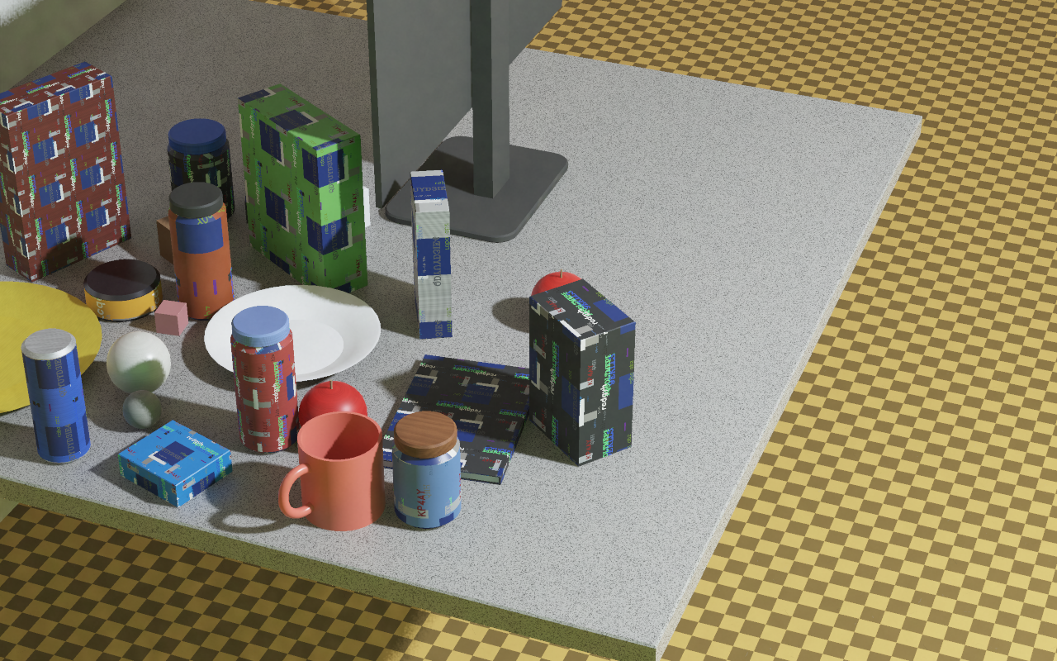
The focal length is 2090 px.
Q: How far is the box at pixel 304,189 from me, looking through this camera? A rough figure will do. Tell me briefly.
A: It's roughly 230 cm from the lens.
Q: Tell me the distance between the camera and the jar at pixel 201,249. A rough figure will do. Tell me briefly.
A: The depth is 227 cm.
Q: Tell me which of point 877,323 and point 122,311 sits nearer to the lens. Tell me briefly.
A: The nearer one is point 122,311.
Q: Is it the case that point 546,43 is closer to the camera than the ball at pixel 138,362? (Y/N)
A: N
